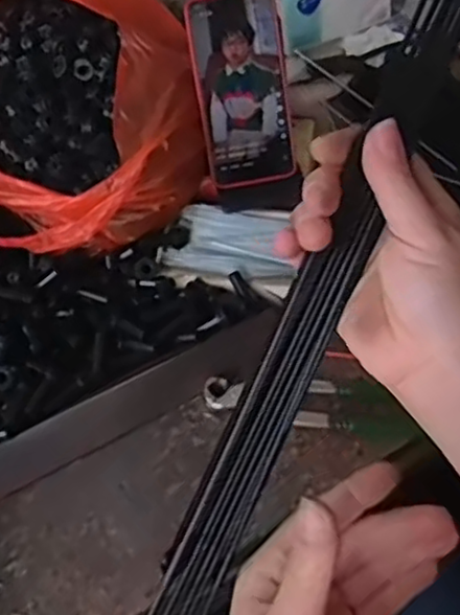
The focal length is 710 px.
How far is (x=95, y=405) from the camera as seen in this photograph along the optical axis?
544 millimetres

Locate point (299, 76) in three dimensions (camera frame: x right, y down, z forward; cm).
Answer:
(7.4, -24.6, 73.3)

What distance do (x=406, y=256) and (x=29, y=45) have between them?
447 mm

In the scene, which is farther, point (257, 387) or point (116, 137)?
point (116, 137)

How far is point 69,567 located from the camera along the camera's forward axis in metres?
0.496

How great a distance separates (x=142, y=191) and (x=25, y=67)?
0.154m

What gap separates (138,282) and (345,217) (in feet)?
1.026

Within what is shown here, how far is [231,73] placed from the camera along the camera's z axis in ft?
1.927

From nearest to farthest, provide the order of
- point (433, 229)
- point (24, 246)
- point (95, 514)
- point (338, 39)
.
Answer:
point (433, 229)
point (95, 514)
point (24, 246)
point (338, 39)

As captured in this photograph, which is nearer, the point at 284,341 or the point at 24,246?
the point at 284,341

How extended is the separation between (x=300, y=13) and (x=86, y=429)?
0.506 m

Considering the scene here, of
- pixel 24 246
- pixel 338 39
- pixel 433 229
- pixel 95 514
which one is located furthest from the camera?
pixel 338 39

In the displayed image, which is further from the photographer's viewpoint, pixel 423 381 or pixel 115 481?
pixel 115 481

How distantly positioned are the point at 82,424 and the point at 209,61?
312 mm

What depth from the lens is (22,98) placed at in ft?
1.942

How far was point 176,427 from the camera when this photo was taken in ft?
1.816

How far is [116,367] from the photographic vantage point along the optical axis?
22.25 inches

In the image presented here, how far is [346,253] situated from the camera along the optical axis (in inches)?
12.73

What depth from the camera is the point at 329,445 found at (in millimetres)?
537

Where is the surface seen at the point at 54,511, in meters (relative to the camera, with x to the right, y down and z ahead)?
(-0.124, 0.141, 0.520)

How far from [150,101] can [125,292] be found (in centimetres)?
16.0

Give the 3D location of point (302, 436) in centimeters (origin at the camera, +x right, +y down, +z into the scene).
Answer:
(5.3, 9.3, 53.9)

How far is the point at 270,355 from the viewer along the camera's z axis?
0.338m
